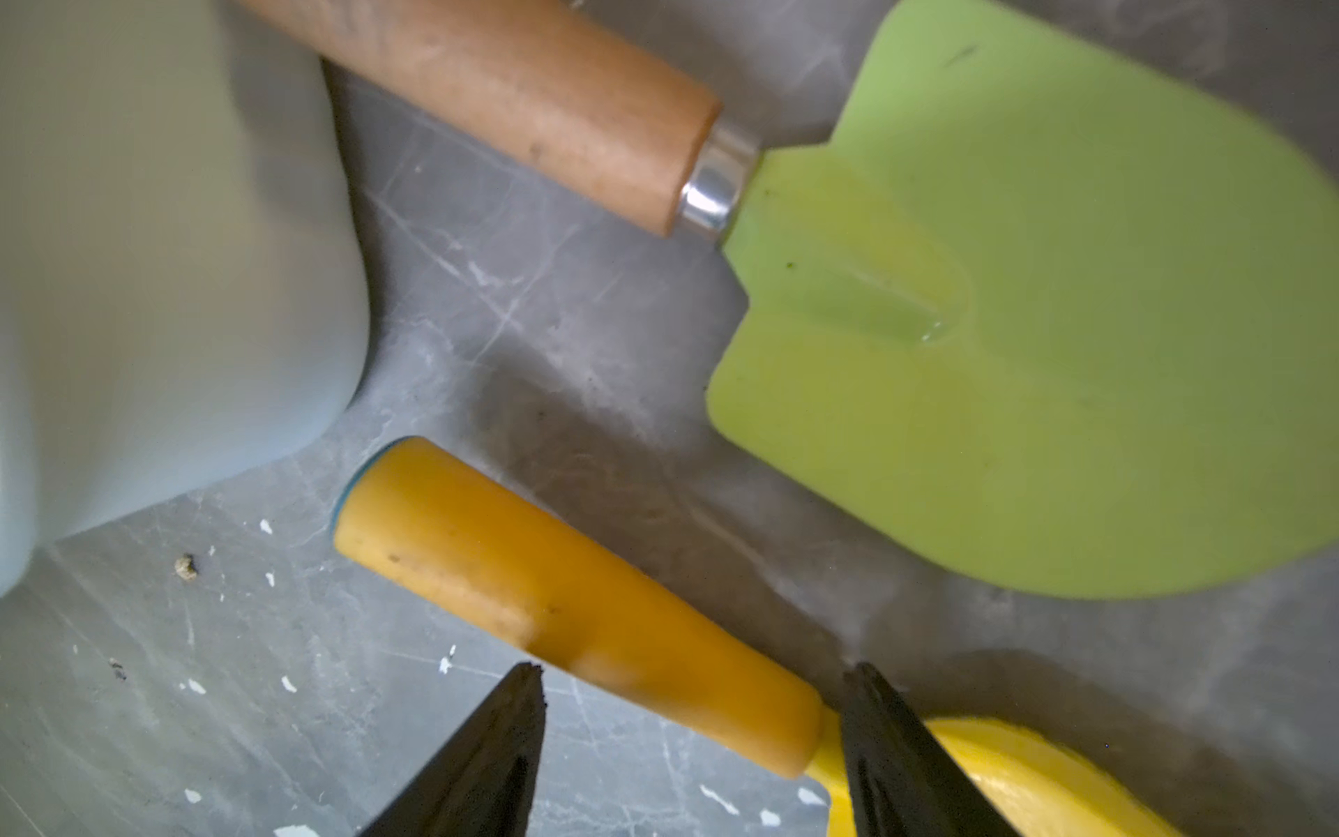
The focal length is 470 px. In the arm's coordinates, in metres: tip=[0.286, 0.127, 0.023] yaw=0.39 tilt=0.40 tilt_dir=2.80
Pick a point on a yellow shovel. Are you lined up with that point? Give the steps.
Yellow shovel: pixel (566, 601)
Going straight down, the gripper lands at: (680, 689)
Offset right in the image ~ -0.020 m
Offset up in the image ~ 0.020 m
Image right, in the arm's axes = (cos(yaw), sin(yaw)) = (cos(0.39), sin(0.39)) = (0.925, 0.380)
Image up, in the arm's axes = (-sin(yaw), cos(yaw)) = (-0.380, 0.925)
Move = offset right * image right + offset up * image up = -0.020 * (0.925, 0.380) + 0.020 * (-0.380, 0.925) = (-0.026, 0.011) m
New position = tip + move = (0.286, 0.127) + (-0.026, 0.011) = (0.260, 0.138) m
Length of the move = sqrt((-0.026)**2 + 0.011**2) = 0.028 m
Lined up (within 0.02 m)? 0.028 >= 0.02, so no
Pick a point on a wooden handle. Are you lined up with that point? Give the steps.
Wooden handle: pixel (558, 115)
Going straight down, the gripper lands at: (680, 689)
Offset right in the image ~ -0.018 m
Offset up in the image ~ 0.097 m
Image right, in the arm's axes = (cos(yaw), sin(yaw)) = (cos(0.39), sin(0.39)) = (0.925, 0.380)
Image up, in the arm's axes = (-sin(yaw), cos(yaw)) = (-0.380, 0.925)
Move = offset right * image right + offset up * image up = -0.018 * (0.925, 0.380) + 0.097 * (-0.380, 0.925) = (-0.054, 0.083) m
New position = tip + move = (0.286, 0.127) + (-0.054, 0.083) = (0.232, 0.210) m
Length of the move = sqrt((-0.054)**2 + 0.083**2) = 0.099 m
Lined up (within 0.02 m)? 0.099 >= 0.02, so no
